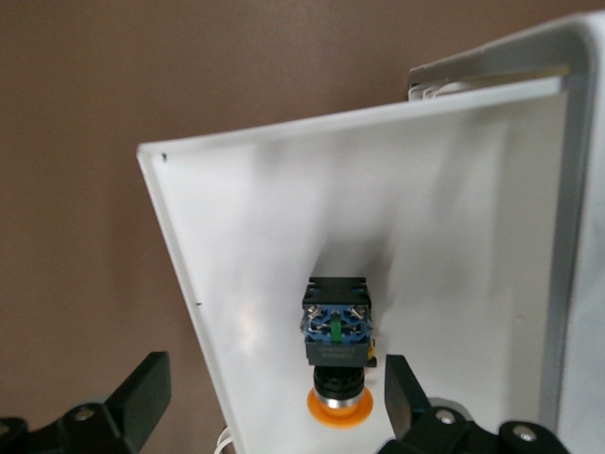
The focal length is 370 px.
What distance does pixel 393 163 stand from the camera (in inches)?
7.10

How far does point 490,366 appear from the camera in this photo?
0.224 meters

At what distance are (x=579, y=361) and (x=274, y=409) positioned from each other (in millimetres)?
197

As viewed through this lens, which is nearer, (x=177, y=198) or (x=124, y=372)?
(x=177, y=198)

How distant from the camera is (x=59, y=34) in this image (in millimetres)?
368

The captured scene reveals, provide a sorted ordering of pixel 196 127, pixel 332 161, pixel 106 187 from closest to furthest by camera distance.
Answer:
pixel 332 161 → pixel 196 127 → pixel 106 187

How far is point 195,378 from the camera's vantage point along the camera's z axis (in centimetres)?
51.2

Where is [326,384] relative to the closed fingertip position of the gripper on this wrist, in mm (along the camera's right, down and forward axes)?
(24, 33, 52)

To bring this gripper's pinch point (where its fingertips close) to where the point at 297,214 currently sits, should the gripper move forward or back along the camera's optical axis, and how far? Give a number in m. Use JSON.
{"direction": "forward", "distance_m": 0.040}

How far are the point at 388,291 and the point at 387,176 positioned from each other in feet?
0.241

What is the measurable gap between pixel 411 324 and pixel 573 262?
10.7 centimetres

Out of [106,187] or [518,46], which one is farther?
[106,187]

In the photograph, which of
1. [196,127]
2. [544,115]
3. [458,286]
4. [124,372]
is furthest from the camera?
[124,372]

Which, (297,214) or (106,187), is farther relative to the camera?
(106,187)

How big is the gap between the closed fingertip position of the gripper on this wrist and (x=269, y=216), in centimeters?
7.9

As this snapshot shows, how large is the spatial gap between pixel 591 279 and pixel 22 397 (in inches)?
28.41

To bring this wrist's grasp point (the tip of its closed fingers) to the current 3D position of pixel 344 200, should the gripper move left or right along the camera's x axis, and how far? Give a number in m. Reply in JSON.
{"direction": "right", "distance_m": 0.032}

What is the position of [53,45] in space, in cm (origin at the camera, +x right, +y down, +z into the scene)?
(-25.8, -18.8, 37.2)

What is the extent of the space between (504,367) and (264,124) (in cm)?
30.2

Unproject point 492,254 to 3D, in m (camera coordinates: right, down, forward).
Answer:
(0.100, 0.014, 0.195)

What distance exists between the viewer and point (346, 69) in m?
0.359

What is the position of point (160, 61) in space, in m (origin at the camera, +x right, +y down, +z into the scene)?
(-0.147, -0.170, 0.370)

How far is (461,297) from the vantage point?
0.691 feet

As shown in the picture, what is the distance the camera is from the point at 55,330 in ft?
1.646

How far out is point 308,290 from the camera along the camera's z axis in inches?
8.38

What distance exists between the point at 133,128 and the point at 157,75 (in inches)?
2.49

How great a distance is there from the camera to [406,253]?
206 mm
